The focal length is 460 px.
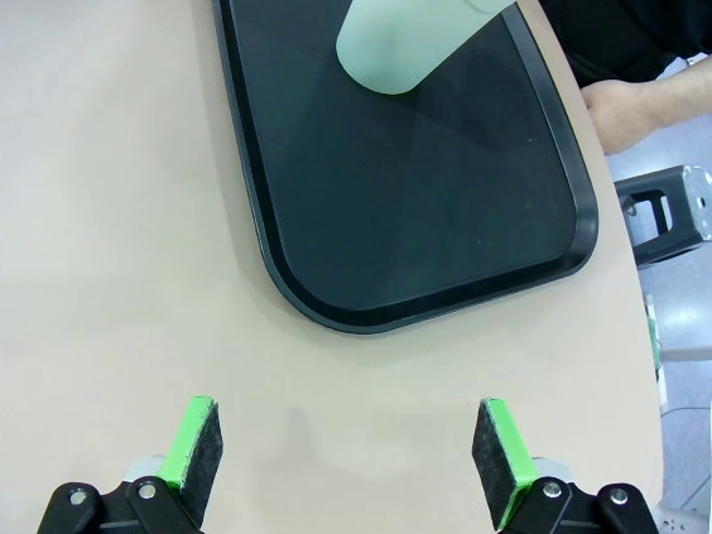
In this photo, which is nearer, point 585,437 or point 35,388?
point 35,388

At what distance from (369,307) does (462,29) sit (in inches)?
6.72

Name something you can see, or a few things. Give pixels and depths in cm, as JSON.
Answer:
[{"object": "tumbler", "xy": [422, 29], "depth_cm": 22.9}]

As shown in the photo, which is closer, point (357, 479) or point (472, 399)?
point (357, 479)

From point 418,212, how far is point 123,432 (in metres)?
0.22

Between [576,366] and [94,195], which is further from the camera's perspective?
[576,366]

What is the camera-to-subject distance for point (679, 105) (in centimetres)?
39.4

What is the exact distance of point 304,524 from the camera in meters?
0.24

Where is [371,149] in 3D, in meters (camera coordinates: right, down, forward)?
(0.010, -0.076, 0.290)

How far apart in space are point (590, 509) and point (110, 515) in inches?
4.16

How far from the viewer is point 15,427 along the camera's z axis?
19.5cm

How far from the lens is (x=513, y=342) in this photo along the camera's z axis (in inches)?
11.99

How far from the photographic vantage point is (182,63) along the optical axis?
0.860 ft

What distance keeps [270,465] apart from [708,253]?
2364 mm

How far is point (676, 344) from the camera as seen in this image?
155.4 cm

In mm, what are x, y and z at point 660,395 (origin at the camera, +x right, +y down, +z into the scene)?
(1171, 483, 1422)

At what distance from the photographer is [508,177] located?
1.060 feet

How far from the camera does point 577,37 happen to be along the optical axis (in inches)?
18.01
